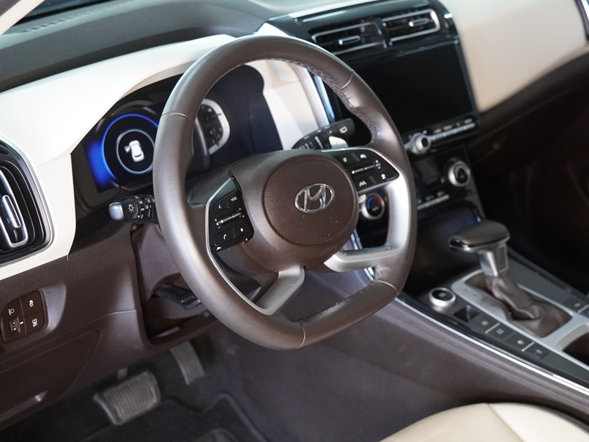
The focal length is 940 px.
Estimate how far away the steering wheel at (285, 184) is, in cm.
110.8
